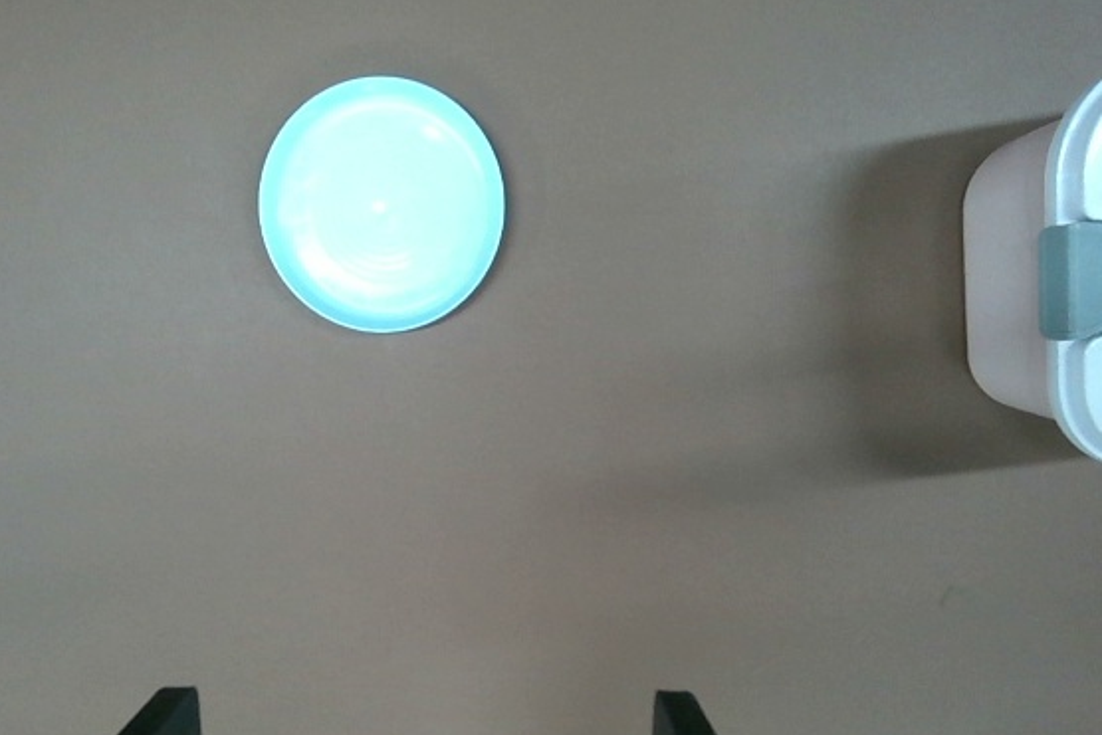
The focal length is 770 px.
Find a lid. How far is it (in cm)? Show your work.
Position in the image: (1073, 169)
Edges: (1070, 111), (1070, 436)
Size in the image = 436 − 111 = 325 px
True size ≈ 18.4 cm
Depth = focal length × true size / size in the image = 770 × 18.4 / 325 = 43.6 cm
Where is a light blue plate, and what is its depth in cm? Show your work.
Position in the image: (381, 179)
Edges: (381, 78), (381, 331)
Size in the image = 331 − 78 = 253 px
True size ≈ 18.5 cm
Depth = focal length × true size / size in the image = 770 × 18.5 / 253 = 56.3 cm
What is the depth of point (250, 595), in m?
0.65
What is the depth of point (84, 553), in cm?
65.1
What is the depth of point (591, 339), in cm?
60.0
